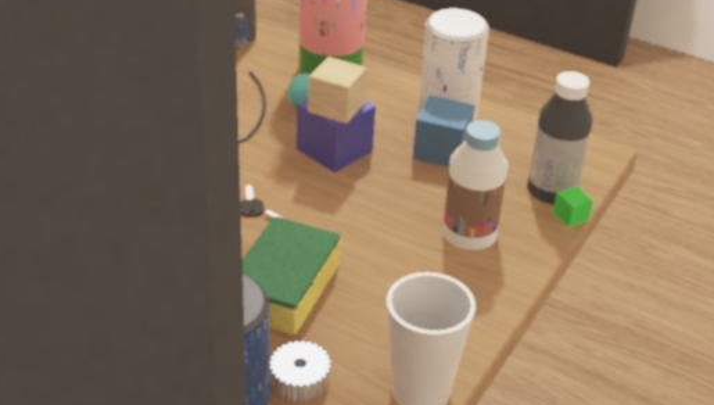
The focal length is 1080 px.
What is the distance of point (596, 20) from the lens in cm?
248.9

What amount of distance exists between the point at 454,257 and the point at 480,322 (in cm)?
8.8

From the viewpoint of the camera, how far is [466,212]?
1.00 m

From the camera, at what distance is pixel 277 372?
0.87 metres

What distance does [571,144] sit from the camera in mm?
1043

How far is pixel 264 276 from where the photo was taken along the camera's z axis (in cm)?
93.1

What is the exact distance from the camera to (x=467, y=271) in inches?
39.49

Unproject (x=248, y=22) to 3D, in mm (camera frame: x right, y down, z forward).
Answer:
(-129, -215, 1289)

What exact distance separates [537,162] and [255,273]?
0.32m

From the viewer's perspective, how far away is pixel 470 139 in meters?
0.97

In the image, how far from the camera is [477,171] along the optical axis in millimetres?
975

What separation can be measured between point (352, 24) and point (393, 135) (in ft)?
0.45

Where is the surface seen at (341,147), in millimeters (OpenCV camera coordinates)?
(-16, -56, 1102)

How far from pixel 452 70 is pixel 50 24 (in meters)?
0.78

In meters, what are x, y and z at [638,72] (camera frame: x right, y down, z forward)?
(0.661, -0.304, 2.517)

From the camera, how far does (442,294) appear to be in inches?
33.58
